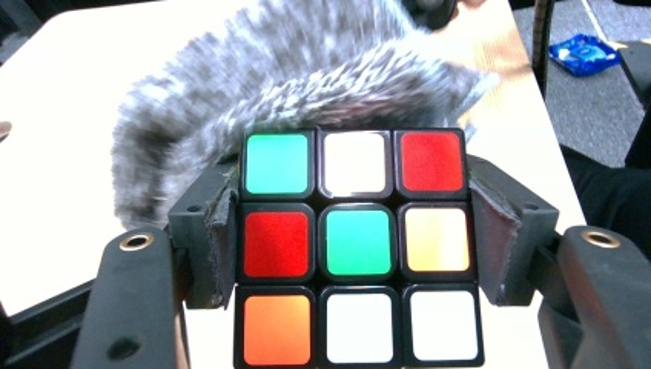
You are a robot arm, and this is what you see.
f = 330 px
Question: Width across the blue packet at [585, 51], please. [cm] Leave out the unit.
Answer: 19

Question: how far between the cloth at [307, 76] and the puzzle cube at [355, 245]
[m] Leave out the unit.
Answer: 0.06

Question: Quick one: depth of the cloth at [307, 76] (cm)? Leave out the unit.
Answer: 11

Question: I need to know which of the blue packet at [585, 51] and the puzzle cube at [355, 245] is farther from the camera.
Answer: blue packet

